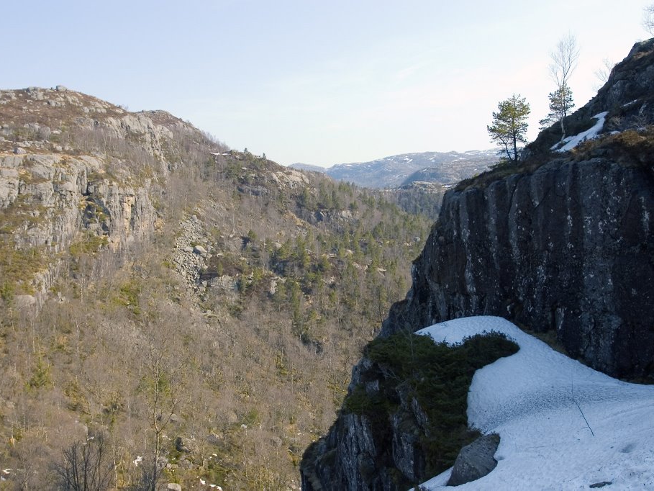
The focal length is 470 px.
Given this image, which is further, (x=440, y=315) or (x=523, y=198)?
(x=440, y=315)

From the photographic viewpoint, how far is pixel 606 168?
20.9 metres

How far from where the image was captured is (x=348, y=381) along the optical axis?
77677 mm

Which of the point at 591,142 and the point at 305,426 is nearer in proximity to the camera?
the point at 591,142

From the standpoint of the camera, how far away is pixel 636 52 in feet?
146

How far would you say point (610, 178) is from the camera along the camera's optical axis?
20.6 meters

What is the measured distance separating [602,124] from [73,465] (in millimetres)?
44340

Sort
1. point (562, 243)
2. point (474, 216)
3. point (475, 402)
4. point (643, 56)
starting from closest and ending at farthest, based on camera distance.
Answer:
1. point (475, 402)
2. point (562, 243)
3. point (474, 216)
4. point (643, 56)

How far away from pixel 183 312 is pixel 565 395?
70.3m

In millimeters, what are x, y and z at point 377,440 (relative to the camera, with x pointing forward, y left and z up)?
(22505, -2395, -9272)

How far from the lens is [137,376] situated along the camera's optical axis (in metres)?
60.4

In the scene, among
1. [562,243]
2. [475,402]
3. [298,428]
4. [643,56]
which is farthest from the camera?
[298,428]

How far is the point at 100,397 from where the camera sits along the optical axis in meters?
54.9

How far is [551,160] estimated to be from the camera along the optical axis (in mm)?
24994

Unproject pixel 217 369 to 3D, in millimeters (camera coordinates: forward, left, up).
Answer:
(70666, 16508, -18727)

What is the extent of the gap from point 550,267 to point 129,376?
5377 cm

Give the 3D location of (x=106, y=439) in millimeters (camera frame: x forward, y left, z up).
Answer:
(47816, 22615, -19917)

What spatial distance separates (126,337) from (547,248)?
59763 mm

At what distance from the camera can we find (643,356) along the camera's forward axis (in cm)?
1906

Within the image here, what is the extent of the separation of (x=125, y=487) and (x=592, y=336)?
41532mm

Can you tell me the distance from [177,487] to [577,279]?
4050cm

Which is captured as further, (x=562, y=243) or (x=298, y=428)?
(x=298, y=428)

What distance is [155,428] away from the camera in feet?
136
